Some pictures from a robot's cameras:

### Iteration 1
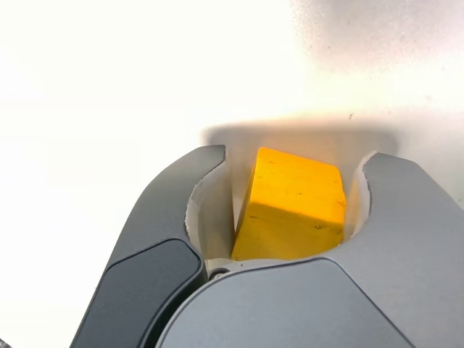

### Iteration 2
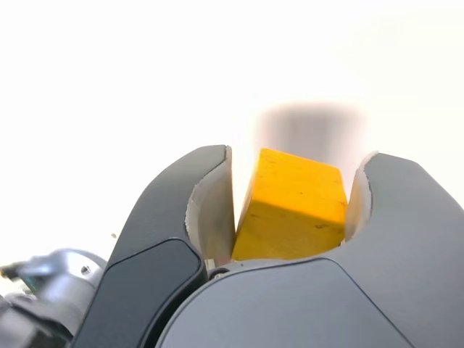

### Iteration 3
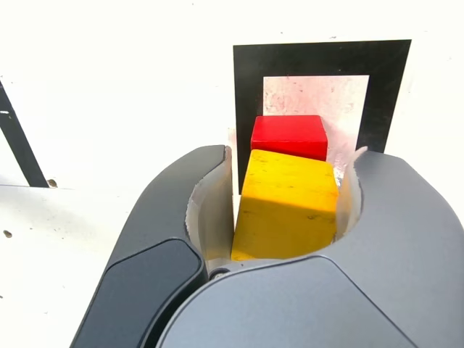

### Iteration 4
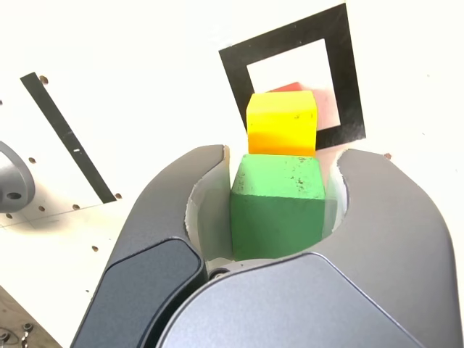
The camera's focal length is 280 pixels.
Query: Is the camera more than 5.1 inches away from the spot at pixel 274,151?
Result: Yes.
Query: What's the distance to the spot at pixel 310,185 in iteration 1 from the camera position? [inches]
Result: Estimated at 4.5 inches.
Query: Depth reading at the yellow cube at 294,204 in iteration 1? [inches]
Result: 4.1 inches from the camera.
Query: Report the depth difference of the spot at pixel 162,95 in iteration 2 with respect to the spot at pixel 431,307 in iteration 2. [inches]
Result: The gap is 7.5 inches.
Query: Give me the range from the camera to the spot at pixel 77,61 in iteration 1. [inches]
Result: It's about 4.8 inches away.
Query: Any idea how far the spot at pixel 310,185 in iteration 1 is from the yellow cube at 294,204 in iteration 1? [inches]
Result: Around 0.6 inches, point to point.
